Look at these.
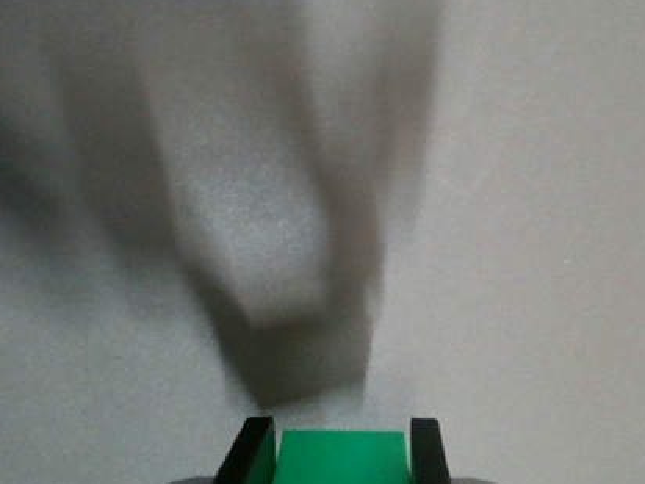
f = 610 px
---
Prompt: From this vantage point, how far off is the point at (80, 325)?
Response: Approx. 16.8 centimeters.

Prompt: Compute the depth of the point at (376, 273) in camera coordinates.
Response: Approx. 17.5 centimeters.

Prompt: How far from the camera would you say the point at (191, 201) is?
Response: Approx. 15.5 centimeters.

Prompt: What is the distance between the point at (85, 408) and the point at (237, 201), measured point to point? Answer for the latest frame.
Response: Approx. 8.0 centimeters.

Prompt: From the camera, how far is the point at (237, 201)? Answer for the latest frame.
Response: Approx. 15.6 centimeters.

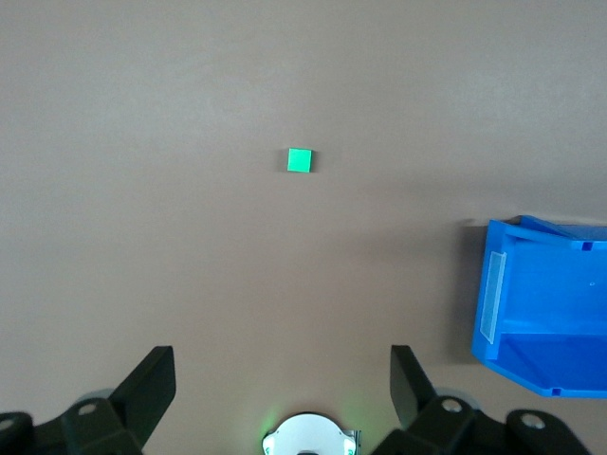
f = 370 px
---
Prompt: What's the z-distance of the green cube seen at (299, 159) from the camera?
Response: Approx. 59.1 centimeters.

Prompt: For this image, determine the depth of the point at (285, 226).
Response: Approx. 64.0 centimeters.

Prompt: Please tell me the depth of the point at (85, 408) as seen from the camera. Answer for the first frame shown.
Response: Approx. 18.3 centimeters.

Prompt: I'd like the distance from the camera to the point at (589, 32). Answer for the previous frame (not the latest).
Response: Approx. 14.6 centimeters.

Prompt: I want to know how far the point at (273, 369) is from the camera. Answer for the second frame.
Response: Approx. 71.1 centimeters.

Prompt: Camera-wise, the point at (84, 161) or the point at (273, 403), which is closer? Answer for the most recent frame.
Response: The point at (84, 161).

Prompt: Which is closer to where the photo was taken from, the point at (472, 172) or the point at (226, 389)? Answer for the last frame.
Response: The point at (472, 172).

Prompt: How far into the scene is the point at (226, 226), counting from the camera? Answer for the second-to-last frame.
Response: Approx. 16.0 centimeters.

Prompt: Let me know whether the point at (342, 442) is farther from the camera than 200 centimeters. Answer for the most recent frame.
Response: No.

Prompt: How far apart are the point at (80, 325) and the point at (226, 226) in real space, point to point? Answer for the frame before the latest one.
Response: Approx. 4.8 centimeters.

